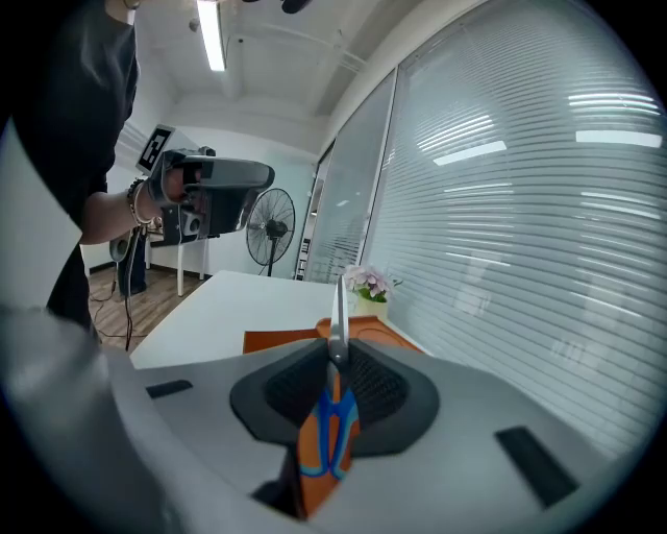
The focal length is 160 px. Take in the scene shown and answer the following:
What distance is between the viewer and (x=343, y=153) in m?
1.18

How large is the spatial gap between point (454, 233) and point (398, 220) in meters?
0.24

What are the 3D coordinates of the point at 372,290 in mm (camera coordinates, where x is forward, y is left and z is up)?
(407, -89, -69)

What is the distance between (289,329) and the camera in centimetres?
33.4

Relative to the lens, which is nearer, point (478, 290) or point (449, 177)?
point (478, 290)

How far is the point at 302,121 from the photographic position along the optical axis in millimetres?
2034

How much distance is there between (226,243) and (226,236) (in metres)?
0.11

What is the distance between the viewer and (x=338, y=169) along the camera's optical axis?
1.23m

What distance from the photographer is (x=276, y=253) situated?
4.923 ft

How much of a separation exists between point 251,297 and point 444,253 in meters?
0.58

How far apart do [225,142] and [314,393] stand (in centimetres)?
305.8

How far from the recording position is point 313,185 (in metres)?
2.30

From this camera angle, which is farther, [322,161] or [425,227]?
[322,161]

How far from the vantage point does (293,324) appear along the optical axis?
1.165 ft

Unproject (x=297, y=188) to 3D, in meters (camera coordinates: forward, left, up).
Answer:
(2.237, 0.642, 1.178)

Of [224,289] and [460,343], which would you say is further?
[224,289]

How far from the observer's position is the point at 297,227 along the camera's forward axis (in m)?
2.35
